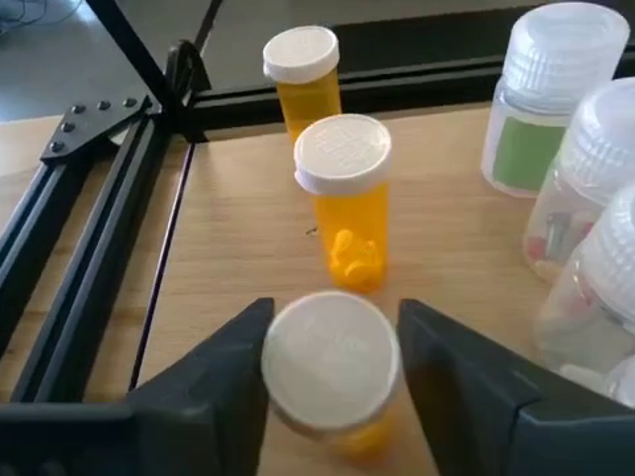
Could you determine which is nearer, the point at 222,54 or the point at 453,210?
the point at 453,210

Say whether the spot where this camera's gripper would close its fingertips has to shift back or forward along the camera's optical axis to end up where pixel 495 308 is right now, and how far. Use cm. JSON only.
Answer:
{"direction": "forward", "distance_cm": 3.8}

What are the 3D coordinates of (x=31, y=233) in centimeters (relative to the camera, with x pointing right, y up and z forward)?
(-16.3, 0.3, 23.6)

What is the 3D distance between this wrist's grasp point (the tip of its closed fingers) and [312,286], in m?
0.06

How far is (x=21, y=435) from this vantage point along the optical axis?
0.112ft

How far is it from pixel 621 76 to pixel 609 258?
0.746 feet

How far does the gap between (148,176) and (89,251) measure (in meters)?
0.06

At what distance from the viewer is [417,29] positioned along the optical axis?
1887 millimetres

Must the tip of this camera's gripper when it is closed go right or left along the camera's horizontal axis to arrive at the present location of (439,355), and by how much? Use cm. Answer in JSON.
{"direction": "right", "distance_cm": 1.8}

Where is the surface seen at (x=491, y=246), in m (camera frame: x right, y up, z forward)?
(0.065, -0.003, 0.163)

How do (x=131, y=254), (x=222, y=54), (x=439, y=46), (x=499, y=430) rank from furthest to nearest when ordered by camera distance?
(x=222, y=54), (x=439, y=46), (x=131, y=254), (x=499, y=430)

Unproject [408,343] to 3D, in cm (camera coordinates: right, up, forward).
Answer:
(2.0, -2.3, 9.6)

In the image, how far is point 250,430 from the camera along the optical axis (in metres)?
0.08

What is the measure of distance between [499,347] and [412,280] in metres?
0.08

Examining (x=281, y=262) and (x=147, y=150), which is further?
(x=147, y=150)

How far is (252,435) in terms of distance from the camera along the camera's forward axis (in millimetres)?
79

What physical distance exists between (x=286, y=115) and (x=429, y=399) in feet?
0.40

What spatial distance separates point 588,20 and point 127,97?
27.6 cm

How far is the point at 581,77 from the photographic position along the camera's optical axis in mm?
132

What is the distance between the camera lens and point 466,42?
1771 mm

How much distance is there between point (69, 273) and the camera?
20.8 cm

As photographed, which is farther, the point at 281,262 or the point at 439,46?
the point at 439,46

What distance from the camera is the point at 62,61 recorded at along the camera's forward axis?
2.26m

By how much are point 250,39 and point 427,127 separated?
6.858ft

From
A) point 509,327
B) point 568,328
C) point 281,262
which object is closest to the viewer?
point 568,328

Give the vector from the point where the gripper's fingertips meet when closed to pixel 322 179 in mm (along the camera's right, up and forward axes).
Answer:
(-4, 36, 3)

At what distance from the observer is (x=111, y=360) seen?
0.628 ft
